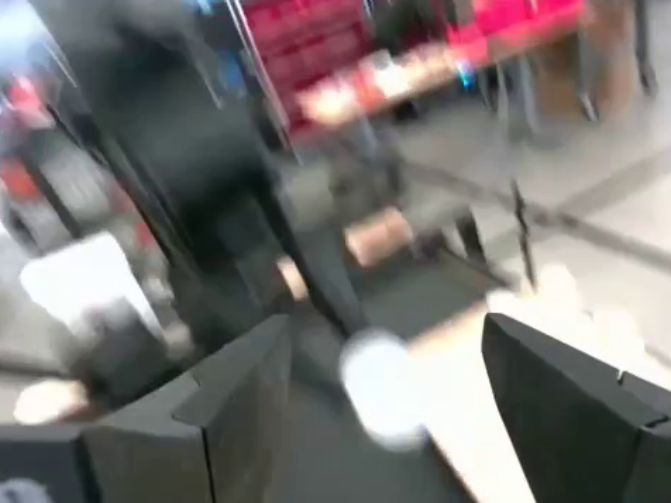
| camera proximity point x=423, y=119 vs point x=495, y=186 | Point x=495, y=186. |
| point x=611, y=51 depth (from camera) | 3.2 metres. |
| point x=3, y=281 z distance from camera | 4.2 metres. |
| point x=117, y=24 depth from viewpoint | 0.2 metres. |
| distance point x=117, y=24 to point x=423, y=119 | 4.7 metres. |
